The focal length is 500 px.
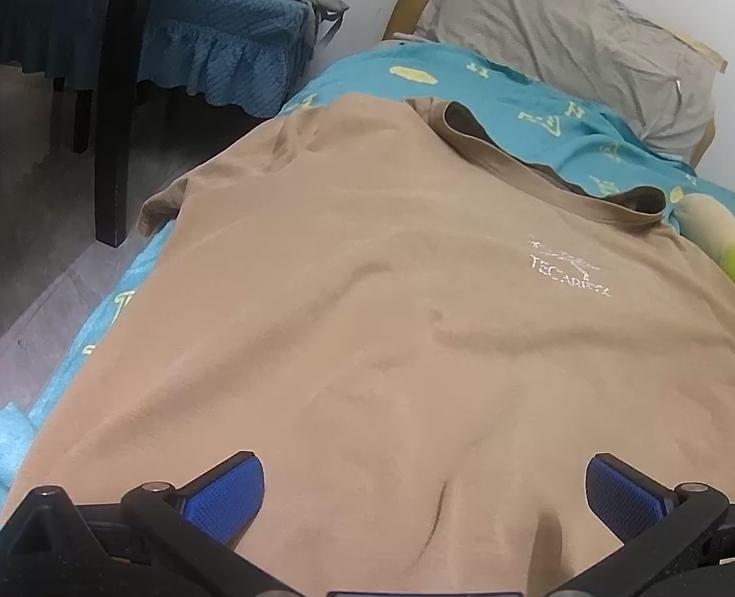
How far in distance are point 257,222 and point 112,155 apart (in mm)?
587

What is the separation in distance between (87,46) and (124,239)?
1.334 ft

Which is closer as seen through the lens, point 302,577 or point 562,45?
point 302,577

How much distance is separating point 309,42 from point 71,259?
0.587 metres

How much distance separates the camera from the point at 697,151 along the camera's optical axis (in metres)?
0.982

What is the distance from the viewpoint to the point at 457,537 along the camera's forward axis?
0.159 metres

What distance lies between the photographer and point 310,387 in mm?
195

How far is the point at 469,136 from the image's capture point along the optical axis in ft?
1.350

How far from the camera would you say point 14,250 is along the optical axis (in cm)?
72.1

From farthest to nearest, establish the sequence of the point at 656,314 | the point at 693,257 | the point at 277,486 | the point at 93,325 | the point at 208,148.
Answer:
the point at 208,148, the point at 693,257, the point at 656,314, the point at 93,325, the point at 277,486

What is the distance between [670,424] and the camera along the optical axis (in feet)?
0.780

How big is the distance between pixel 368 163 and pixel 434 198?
0.055 metres

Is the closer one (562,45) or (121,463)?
(121,463)

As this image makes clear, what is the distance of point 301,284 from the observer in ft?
0.775

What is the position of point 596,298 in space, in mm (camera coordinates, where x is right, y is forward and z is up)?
(152, 310, 1)

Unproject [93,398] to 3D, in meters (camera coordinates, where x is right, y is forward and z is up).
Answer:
(-0.099, 0.158, -0.033)

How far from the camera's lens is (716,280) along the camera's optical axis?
1.241 feet

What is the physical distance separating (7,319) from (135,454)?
0.675 metres

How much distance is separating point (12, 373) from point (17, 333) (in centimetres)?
7.4

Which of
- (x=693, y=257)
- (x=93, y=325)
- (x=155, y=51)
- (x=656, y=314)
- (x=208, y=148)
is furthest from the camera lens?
(x=208, y=148)

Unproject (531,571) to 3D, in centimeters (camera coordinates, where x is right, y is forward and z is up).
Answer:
(5.8, 15.5, -9.9)

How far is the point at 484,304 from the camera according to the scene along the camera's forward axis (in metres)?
0.271

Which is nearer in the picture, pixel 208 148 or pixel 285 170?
pixel 285 170
